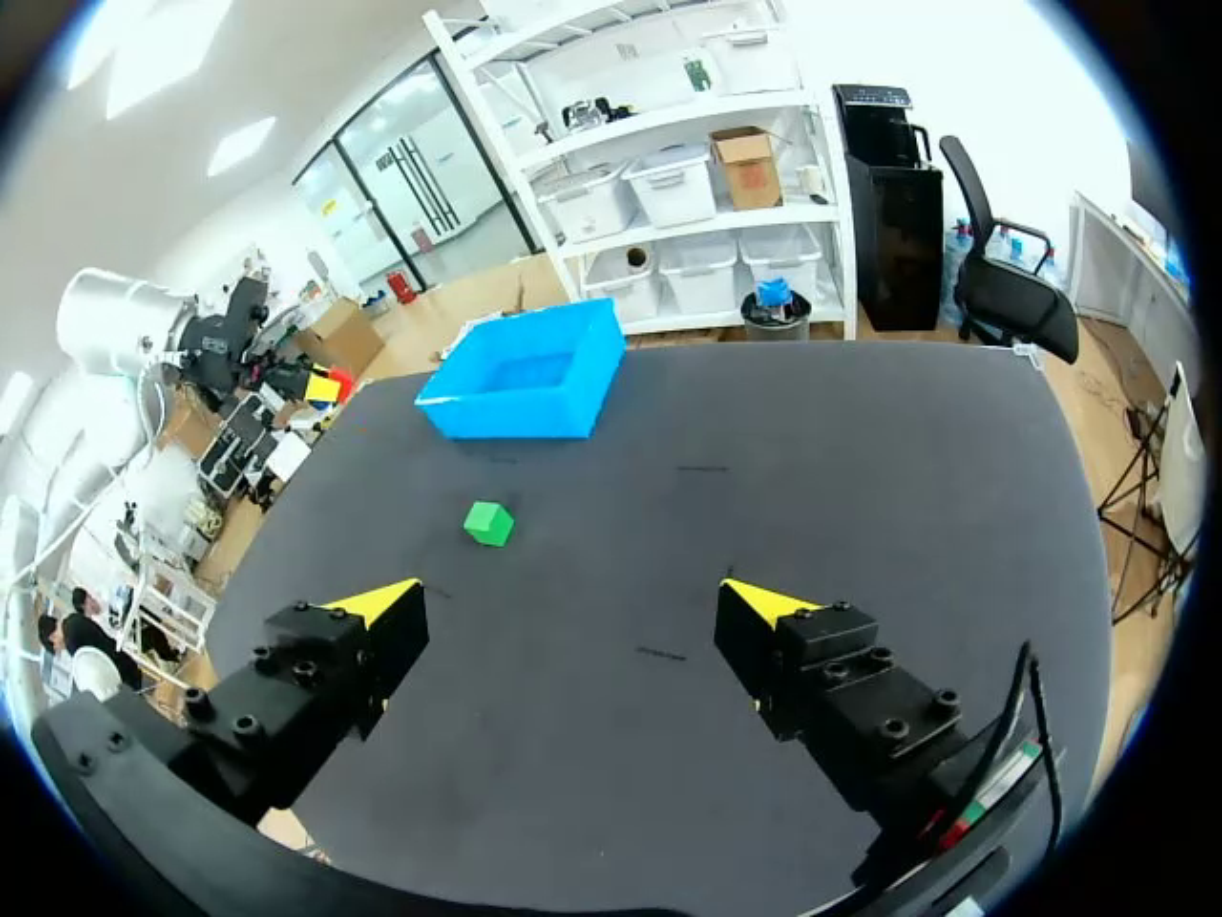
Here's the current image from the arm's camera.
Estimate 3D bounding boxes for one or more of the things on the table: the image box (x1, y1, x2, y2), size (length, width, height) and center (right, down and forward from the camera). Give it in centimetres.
green cube: [464, 501, 514, 546]; [3.5, 3.5, 2.7]; [-10.9, 6.5, 36.0] cm

